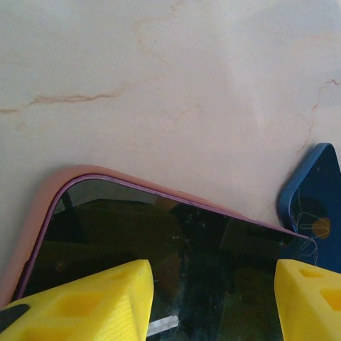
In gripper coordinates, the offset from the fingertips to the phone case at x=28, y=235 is 53mm left, 20mm up and 6mm back.
